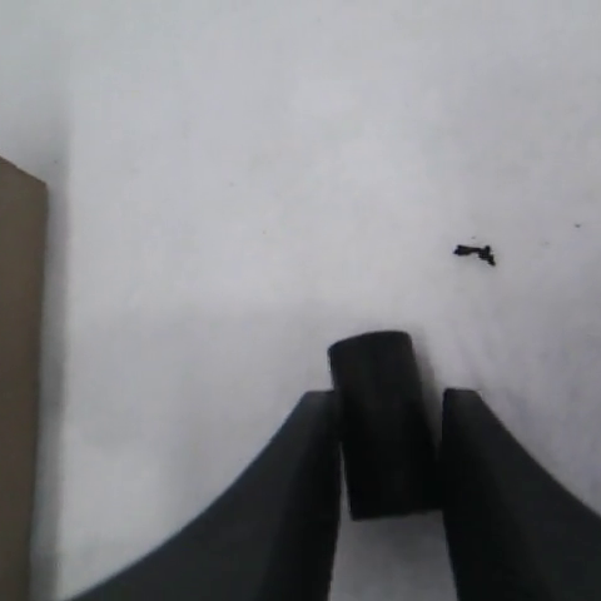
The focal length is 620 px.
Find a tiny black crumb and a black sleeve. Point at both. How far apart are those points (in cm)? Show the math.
Tiny black crumb: at (477, 252), depth ≈ 13.2 cm
Black sleeve: at (377, 371), depth ≈ 10.9 cm
Gap across the image ≈ 3.0 cm
Depth gap = 13.2 − 10.9 = 2.3 cm
Straight-line distance = √(gap across the image² + depth gap²) = √(3.0² + 2.3²) = 3.8 cm
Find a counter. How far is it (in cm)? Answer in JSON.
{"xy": [357, 150], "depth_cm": 14.9}
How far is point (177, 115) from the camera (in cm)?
16.8
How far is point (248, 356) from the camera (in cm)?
14.2
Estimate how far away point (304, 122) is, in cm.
15.5
